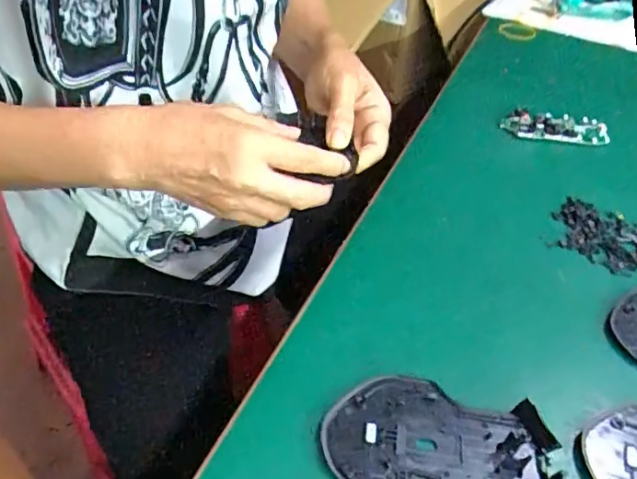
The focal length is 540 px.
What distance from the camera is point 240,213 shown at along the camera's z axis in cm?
39.5

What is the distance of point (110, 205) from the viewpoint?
20.31 inches

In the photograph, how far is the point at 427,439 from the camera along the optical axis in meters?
0.284

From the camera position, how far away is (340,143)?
1.505 feet

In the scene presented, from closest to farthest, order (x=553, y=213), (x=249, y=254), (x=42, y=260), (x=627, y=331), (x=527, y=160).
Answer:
1. (x=627, y=331)
2. (x=553, y=213)
3. (x=527, y=160)
4. (x=42, y=260)
5. (x=249, y=254)

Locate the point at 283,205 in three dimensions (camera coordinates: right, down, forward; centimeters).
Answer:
(-2.6, -2.4, 38.7)

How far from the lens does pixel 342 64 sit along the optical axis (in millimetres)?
510

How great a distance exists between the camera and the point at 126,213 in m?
0.523

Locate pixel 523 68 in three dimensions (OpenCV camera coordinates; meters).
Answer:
(0.230, -0.192, 0.602)

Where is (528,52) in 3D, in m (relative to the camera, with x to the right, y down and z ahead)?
(0.253, -0.224, 0.644)

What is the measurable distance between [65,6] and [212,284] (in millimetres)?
317

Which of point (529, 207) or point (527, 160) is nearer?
point (529, 207)

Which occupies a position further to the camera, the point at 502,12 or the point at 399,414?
the point at 502,12

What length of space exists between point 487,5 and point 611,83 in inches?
9.31

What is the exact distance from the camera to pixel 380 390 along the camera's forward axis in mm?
302

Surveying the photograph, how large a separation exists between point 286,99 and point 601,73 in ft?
1.281

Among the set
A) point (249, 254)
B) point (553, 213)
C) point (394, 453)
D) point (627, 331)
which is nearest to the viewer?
point (394, 453)

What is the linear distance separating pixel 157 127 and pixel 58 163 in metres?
0.085

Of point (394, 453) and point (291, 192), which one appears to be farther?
point (291, 192)

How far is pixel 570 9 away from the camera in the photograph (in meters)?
0.726

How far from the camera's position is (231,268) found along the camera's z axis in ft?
2.036

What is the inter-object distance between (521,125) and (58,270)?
1.574ft

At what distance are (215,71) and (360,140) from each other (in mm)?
141
